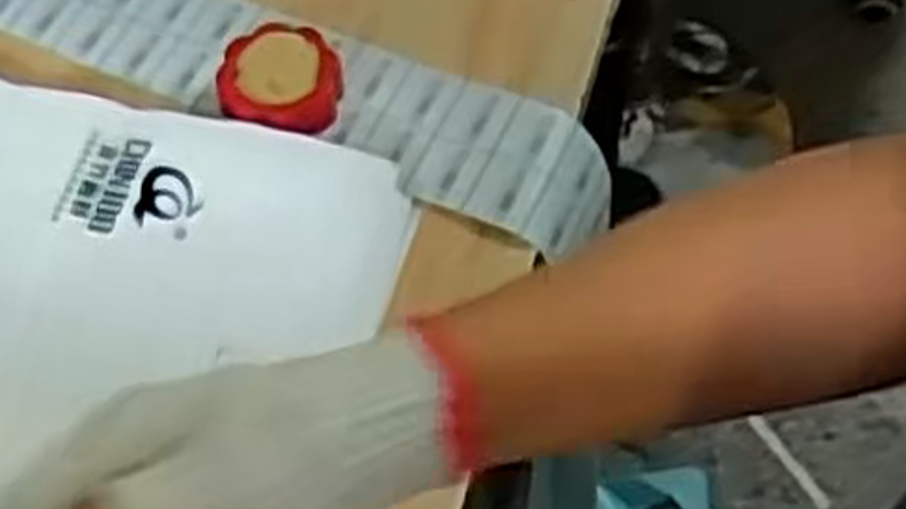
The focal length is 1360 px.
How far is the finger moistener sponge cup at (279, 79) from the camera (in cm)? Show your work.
Endpoints: (214, 79), (343, 79)
Actual span ~ 6.9 cm
Span in the image = 343 - 214 = 129 px
Distance = focal length * actual span / span in the image = 1360 * 6.9 / 129 = 72.7 cm
